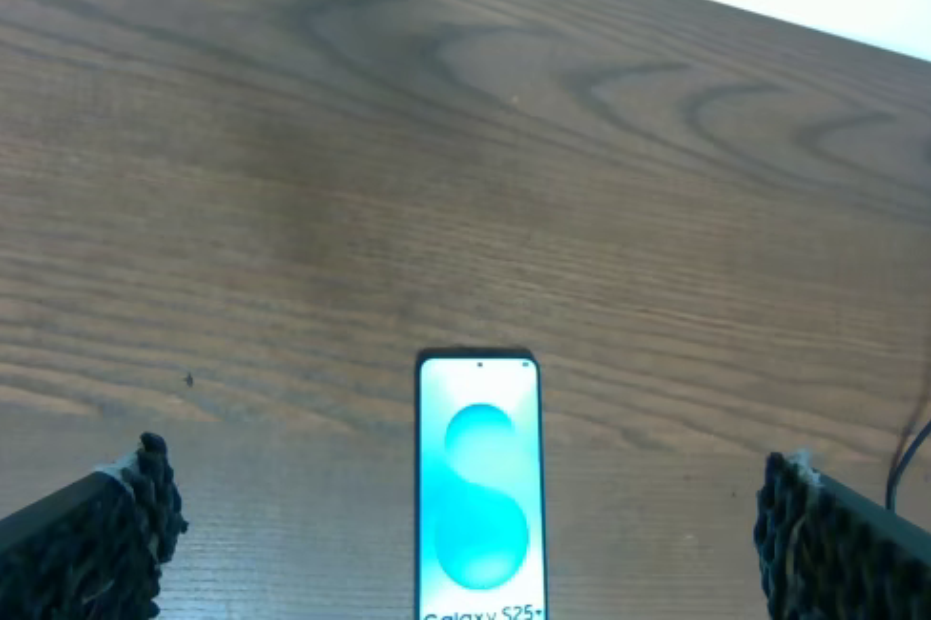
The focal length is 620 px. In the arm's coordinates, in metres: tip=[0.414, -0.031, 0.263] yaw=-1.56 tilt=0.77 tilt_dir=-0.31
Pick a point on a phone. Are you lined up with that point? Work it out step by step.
Phone: pixel (479, 495)
Going straight down, the gripper lands at: (333, 457)
Offset right in the image ≈ 0.082 m
Offset up in the image ≈ -0.020 m
Image right, in the arm's axes = (cos(yaw), sin(yaw)) = (cos(-1.56), sin(-1.56)) = (0.011, -1.000)
Image up, in the arm's axes = (-sin(yaw), cos(yaw)) = (1.000, 0.011)
Move = offset right × image right + offset up × image up = 0.082 × (0.011, -1.000) + (-0.020) × (1.000, 0.011) = (-0.019, -0.082) m
New position = tip + move = (0.414, -0.031) + (-0.019, -0.082) = (0.395, -0.113) m
Length of the move = √((-0.019)² + (-0.082)²) = 0.084 m
Lined up (within 0.02 m)? 0.084 ≥ 0.02, so no
